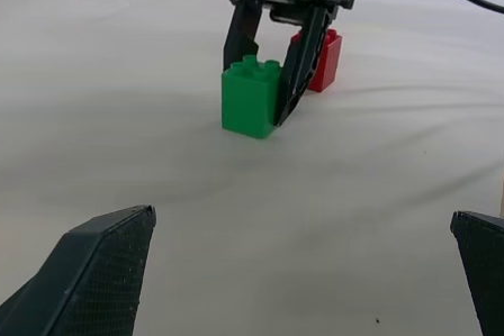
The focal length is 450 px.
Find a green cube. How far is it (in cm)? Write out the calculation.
Pixel: (252, 96)
Opposite edges: (243, 134), (254, 55)
Span in the image = sqrt((254 - 243)^2 + (134 - 55)^2) = 80 px
Real span: about 5.0 cm
Depth = focal length * real span / span in the image = 450 * 5.0 / 80 = 28.1 cm
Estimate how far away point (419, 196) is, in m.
0.245
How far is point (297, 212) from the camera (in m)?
0.225
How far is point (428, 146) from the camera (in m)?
0.290
